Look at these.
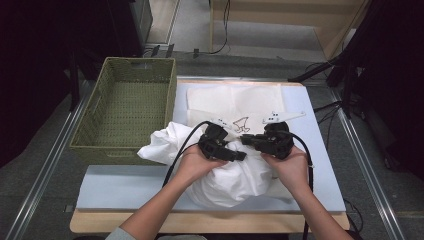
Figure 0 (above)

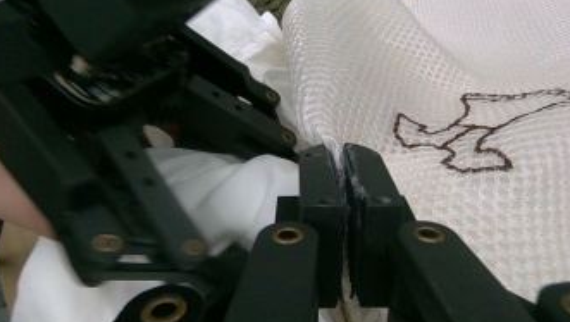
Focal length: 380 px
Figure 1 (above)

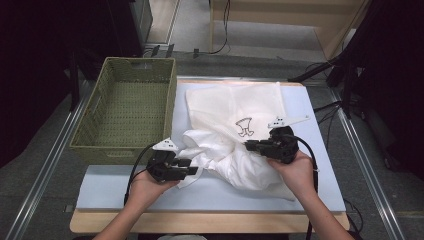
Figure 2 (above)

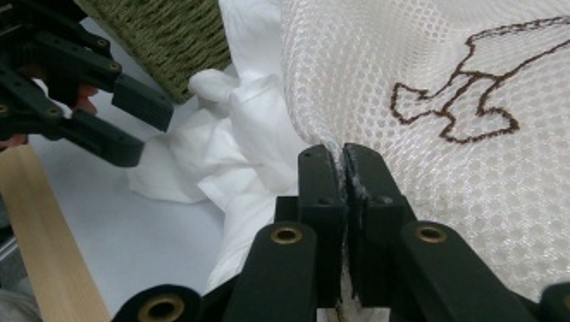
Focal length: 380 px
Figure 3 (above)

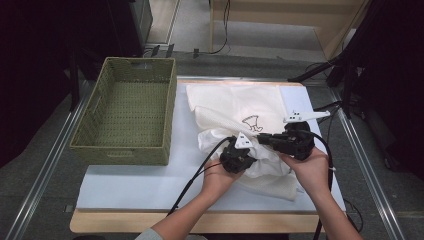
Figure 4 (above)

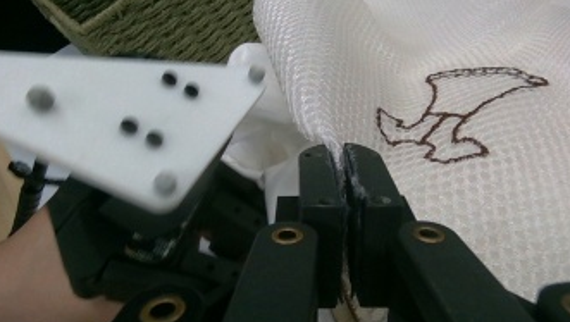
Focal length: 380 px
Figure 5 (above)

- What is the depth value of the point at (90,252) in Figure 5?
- It's roughly 5.4 inches from the lens.
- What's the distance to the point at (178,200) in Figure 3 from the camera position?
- Looks like 11.4 inches.
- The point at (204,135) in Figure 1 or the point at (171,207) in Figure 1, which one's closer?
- Going with the point at (171,207) in Figure 1.
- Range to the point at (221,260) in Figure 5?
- Somewhere near 6.0 inches.
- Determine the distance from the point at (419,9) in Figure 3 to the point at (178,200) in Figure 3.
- Best guess: 8.4 inches.
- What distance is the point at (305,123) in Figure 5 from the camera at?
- Maybe 5.3 inches.
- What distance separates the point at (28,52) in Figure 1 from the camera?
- About 4.6 inches from the camera.
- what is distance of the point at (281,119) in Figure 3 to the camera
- The camera is 7.8 inches from the point at (281,119) in Figure 3.
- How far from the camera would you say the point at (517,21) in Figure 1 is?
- Close to 9.4 inches.
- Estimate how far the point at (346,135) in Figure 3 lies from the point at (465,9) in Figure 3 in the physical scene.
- I get 5.3 inches.
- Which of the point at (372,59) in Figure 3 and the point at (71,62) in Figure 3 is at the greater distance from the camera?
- I think the point at (71,62) in Figure 3.
